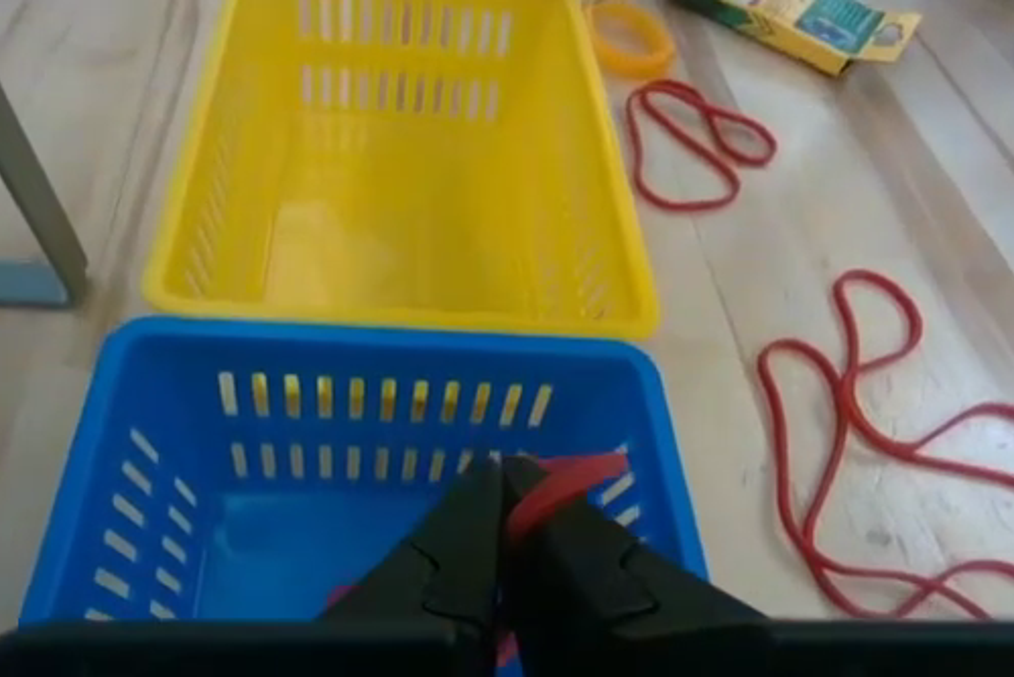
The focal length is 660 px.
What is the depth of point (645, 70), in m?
0.302
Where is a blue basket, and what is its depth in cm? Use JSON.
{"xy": [275, 438], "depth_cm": 15.7}
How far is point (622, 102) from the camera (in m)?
0.291
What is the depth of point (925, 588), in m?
0.184
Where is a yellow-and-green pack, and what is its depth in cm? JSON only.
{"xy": [832, 31], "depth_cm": 32.5}
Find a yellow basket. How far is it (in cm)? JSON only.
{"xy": [403, 194], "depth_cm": 24.2}
